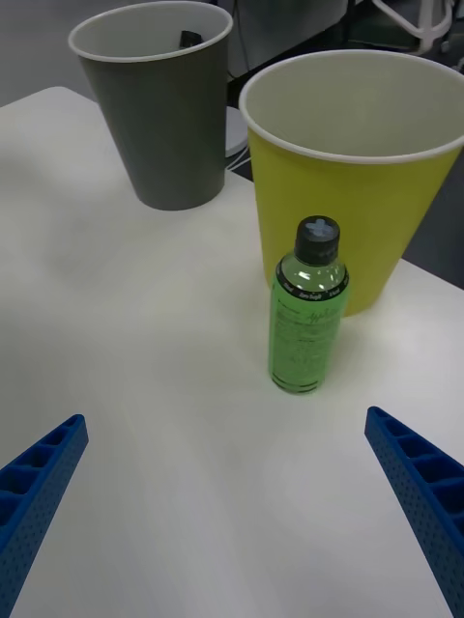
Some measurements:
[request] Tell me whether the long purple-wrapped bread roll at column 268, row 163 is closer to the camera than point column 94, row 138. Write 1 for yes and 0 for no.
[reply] No long purple-wrapped bread roll in view.
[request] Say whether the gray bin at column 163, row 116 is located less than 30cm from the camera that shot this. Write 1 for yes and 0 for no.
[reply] 0
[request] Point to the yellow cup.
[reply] column 348, row 174
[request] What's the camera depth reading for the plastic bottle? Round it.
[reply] 29cm.
